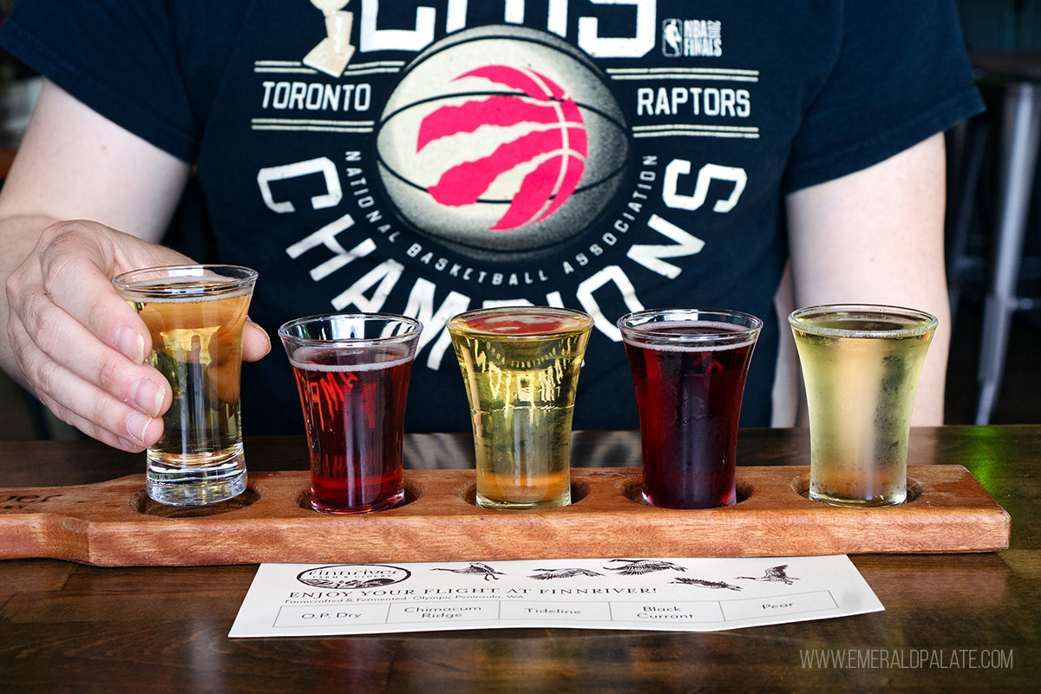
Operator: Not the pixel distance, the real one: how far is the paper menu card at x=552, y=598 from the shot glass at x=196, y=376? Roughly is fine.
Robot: 184 millimetres
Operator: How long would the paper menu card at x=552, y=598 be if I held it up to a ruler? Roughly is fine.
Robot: 249 millimetres
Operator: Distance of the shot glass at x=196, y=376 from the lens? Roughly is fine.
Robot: 632 millimetres
